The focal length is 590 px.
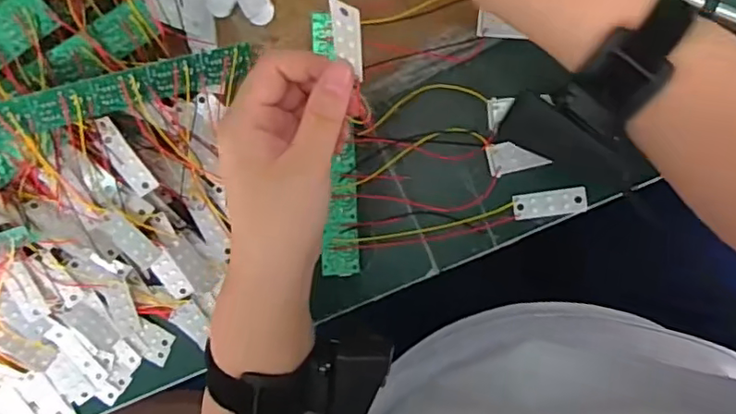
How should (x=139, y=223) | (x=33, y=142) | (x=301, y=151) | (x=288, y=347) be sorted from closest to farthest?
(x=301, y=151) → (x=288, y=347) → (x=33, y=142) → (x=139, y=223)

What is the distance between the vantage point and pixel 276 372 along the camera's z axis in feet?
1.063

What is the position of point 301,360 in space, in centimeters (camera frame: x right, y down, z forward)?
(-3.8, 8.8, 33.5)

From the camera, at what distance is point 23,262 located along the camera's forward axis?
39.2cm

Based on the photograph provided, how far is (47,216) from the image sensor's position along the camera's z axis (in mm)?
385

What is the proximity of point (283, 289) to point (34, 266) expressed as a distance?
7.87 inches

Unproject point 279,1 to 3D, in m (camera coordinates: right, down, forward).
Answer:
(-0.061, -0.143, 0.407)

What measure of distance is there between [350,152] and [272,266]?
4.83 inches

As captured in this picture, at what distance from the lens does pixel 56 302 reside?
1.363 ft

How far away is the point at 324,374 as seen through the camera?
348 millimetres

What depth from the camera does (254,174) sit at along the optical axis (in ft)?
0.975

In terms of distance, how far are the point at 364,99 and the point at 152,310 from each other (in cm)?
22.4

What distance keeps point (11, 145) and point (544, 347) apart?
0.355 m

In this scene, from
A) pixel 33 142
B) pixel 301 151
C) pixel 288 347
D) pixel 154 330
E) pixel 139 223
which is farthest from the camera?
pixel 154 330

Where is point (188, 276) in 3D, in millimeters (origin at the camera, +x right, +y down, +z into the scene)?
(-130, 50, 423)

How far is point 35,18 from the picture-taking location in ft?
1.144

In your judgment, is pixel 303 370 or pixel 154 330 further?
pixel 154 330

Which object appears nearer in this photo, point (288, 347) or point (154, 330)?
point (288, 347)

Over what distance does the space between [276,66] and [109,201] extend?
0.168 metres

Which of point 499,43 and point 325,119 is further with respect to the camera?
point 499,43

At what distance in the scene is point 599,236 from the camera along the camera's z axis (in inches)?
22.63

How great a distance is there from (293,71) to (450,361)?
224 millimetres

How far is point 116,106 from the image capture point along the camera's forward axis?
37.3 centimetres
